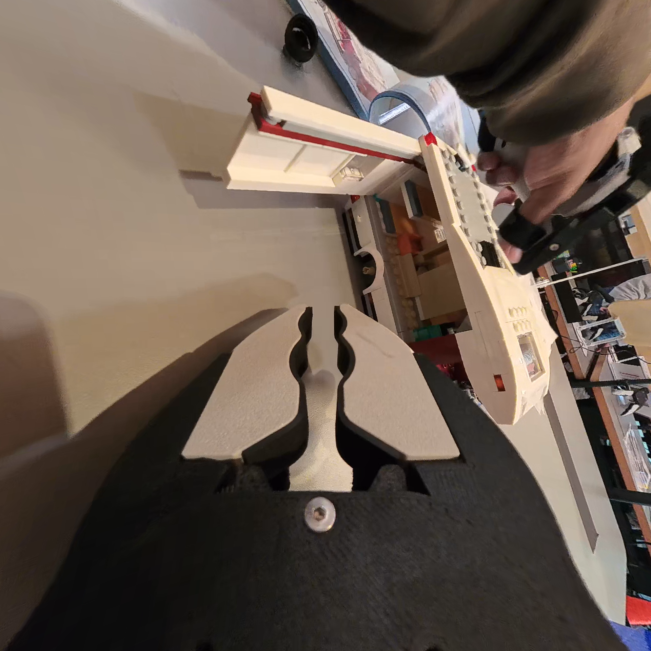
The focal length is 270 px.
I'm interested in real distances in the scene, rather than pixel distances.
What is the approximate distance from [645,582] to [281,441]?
7.519ft

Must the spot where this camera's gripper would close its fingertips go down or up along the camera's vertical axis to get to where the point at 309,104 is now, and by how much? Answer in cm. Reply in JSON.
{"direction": "up", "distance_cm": 7.2}

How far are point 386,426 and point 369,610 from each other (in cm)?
3.5

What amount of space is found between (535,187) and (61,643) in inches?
12.18

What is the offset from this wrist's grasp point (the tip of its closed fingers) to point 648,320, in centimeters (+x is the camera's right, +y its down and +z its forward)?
(148.7, -1.4, 111.3)

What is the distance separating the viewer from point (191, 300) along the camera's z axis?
0.406 ft

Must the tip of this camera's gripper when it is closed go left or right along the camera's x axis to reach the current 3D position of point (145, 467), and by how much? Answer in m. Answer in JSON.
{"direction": "left", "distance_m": 0.039}

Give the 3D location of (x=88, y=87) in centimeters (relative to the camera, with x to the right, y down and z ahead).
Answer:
(-10.2, -10.2, 11.7)

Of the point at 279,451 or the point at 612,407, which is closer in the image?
the point at 279,451

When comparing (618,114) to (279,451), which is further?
(618,114)

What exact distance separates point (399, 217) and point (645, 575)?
221.1 cm

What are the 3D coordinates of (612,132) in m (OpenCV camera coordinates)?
(0.189, -0.127, 0.180)

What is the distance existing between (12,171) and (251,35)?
0.604ft

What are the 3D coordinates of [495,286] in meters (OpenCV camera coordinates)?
(0.089, -0.020, 0.143)

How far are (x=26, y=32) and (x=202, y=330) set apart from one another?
0.442ft

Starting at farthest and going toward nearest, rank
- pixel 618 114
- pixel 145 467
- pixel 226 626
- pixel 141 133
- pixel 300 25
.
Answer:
1. pixel 300 25
2. pixel 618 114
3. pixel 141 133
4. pixel 145 467
5. pixel 226 626

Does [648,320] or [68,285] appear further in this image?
[648,320]

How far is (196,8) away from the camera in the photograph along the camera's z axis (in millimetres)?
165

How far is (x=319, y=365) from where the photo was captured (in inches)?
6.29

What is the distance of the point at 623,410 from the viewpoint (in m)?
1.49

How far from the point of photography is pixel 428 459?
0.06 m

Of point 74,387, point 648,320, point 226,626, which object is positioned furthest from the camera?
point 648,320

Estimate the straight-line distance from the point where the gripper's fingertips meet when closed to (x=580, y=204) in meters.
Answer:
0.23

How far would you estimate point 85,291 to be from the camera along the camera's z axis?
101 mm

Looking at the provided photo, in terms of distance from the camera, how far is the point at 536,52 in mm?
131

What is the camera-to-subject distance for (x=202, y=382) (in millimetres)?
83

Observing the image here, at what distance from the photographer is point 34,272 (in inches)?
3.68
